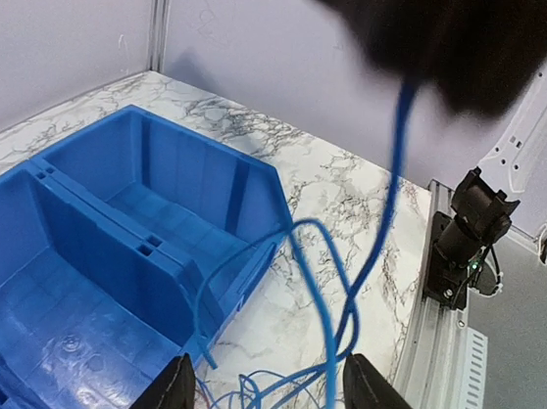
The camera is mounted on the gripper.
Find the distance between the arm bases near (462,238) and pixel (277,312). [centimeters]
roughly 27.8 centimeters
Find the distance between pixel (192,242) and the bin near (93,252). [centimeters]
roughly 13.3 centimeters
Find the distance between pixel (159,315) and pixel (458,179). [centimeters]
roughly 60.7 centimeters
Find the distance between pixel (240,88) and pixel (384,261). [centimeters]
roughly 50.7 centimeters
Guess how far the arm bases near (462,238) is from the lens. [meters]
0.411 meters.
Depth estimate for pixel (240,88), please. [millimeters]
Somewhere near 724 millimeters.
